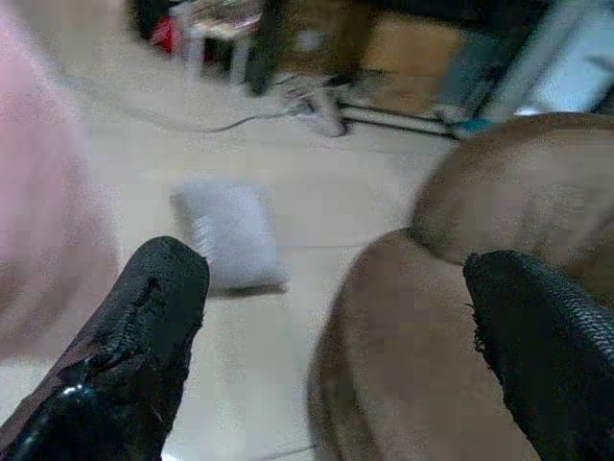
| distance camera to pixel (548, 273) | 81mm |
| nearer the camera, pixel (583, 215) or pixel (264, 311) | pixel (583, 215) |
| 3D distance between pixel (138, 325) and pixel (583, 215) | 869mm |
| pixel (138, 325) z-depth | 66mm |
